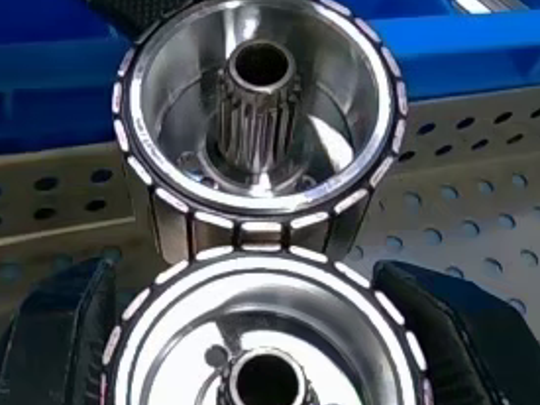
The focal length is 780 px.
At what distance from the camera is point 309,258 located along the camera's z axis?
86 mm

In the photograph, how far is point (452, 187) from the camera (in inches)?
10.33

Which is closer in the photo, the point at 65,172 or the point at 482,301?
the point at 482,301

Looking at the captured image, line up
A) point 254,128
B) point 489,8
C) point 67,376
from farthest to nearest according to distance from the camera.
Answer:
1. point 489,8
2. point 254,128
3. point 67,376

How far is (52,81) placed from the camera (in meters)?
0.166

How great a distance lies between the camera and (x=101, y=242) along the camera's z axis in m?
0.206

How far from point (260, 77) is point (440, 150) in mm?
166

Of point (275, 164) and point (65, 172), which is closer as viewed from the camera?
point (275, 164)

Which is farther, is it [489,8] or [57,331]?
[489,8]

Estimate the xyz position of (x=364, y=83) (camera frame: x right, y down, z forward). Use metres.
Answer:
(0.012, -0.015, 0.100)

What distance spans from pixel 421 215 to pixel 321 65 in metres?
0.155

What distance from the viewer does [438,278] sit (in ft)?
0.312

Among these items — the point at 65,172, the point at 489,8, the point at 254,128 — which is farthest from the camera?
the point at 489,8

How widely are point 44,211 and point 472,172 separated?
0.145m

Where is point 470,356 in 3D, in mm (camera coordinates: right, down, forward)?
(19, 15, 79)

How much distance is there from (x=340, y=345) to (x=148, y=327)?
0.021 metres

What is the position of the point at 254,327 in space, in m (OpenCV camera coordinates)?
(-0.002, 0.014, 0.086)

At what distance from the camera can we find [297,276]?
0.280 feet

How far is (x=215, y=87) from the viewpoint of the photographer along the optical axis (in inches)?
4.12

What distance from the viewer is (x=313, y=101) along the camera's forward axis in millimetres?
106

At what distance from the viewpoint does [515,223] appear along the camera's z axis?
261 millimetres
